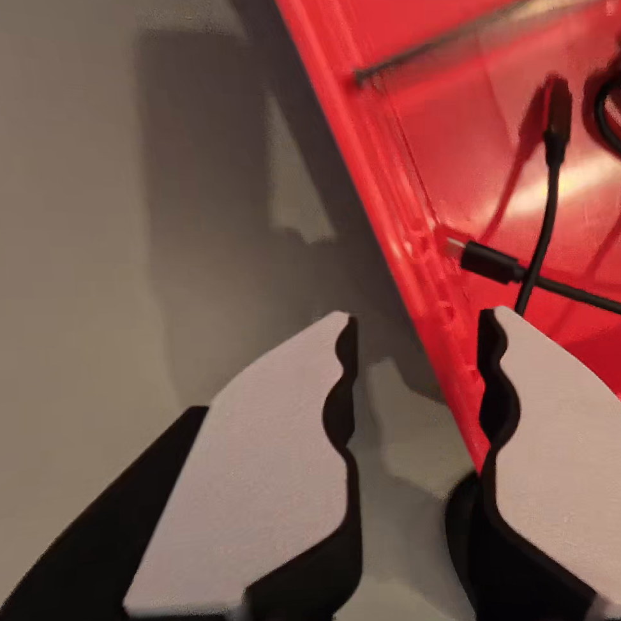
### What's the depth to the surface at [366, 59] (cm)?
~19.6 cm.

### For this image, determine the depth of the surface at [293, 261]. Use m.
~0.242 m.

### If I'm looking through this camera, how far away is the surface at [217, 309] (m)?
~0.257 m.

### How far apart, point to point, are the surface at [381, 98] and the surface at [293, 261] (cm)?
~7.9 cm.

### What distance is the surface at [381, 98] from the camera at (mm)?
~203 mm.

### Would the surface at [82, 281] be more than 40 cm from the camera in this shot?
No.

